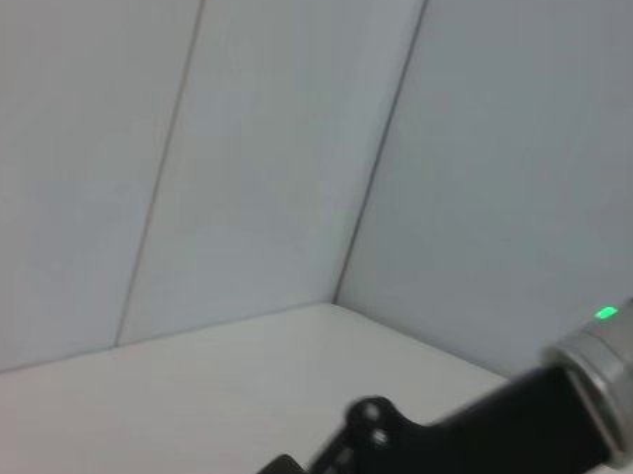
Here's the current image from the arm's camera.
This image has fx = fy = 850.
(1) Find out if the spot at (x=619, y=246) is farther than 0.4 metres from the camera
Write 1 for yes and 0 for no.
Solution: 1
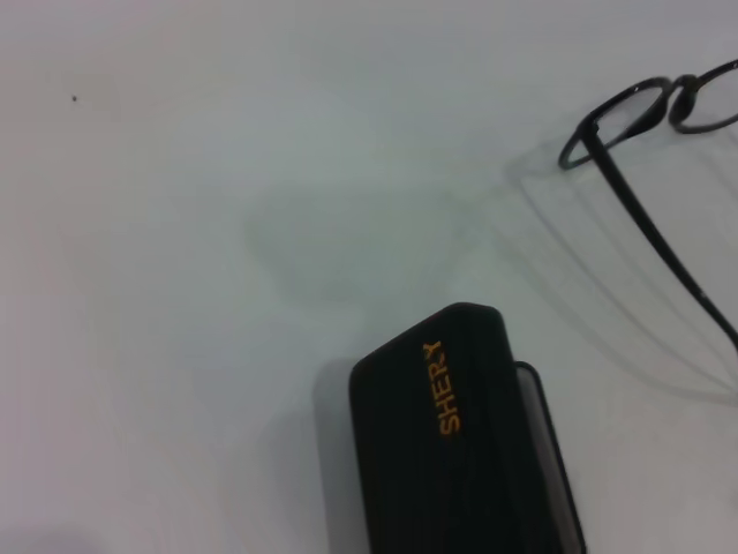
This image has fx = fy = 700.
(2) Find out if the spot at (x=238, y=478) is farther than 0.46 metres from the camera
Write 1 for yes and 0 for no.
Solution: 0
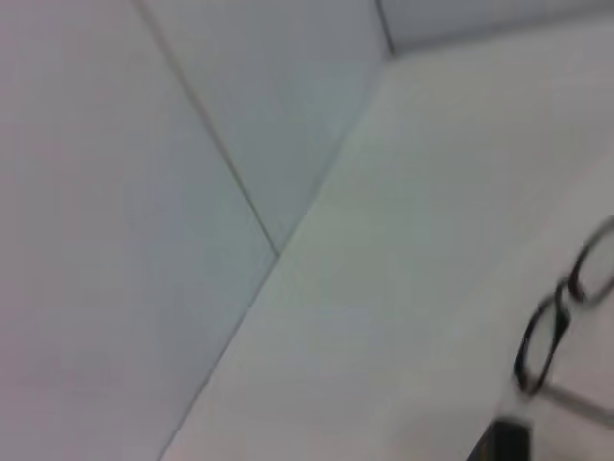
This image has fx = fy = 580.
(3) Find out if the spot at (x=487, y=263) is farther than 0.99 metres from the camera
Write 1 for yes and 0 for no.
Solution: 0
